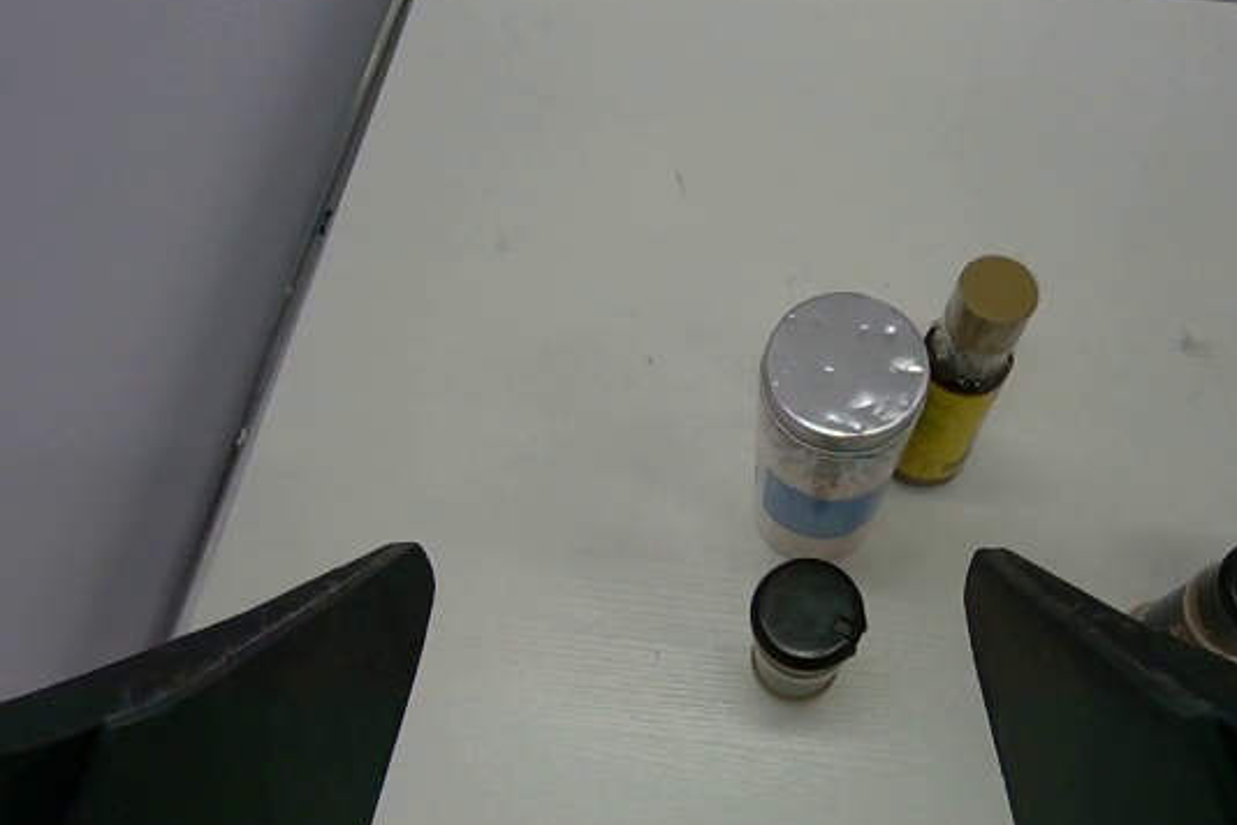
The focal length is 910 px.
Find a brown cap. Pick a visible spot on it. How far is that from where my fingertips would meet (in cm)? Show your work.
Where the fingertips would meet: pixel (698, 566), depth ~ 14.9 cm
Brown cap: pixel (997, 297), depth ~ 31.2 cm
Forward = object depth - fingertip depth = 31.2 - 14.9 = 16.3 cm
Right of the fingertips ~ 9.7 cm
Down from the fingertips ~ -7.4 cm
Distance = sqrt(forward**2 + right**2 + down**2) = sqrt(16.3**2 + 9.7**2 + (-7.4)**2) = 20.4 cm
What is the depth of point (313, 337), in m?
0.481
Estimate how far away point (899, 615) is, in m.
0.421
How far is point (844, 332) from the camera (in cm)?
30.7
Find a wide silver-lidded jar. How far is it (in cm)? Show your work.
Position in the image: (846, 376)
Edges: (760, 421), (911, 428)
Size in pixels = sqrt((911 - 760)**2 + (428 - 421)**2) = 151 px
True size ~ 5.1 cm
Depth = focal length * true size / size in pixels = 910 * 5.1 / 151 = 30.7 cm
